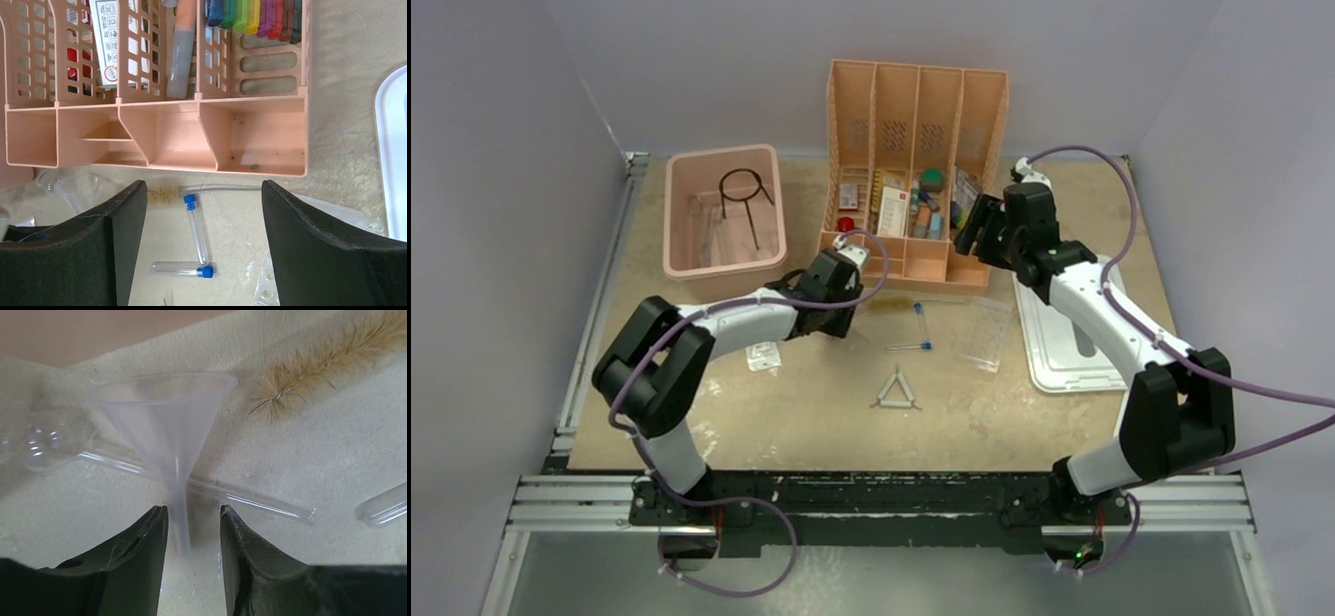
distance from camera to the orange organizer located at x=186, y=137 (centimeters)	29.8
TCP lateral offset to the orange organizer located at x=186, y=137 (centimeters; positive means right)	-2.1
